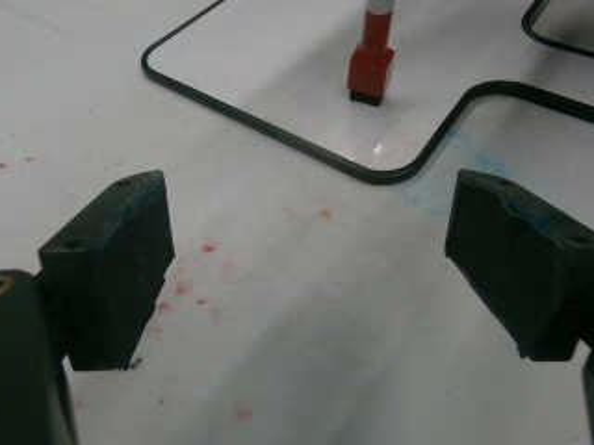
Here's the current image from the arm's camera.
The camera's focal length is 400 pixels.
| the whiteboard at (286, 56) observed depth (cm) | 21 |
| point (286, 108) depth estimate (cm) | 18 |
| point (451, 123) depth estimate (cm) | 17 |
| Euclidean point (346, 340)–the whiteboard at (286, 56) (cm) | 15 |
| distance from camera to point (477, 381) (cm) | 12 |
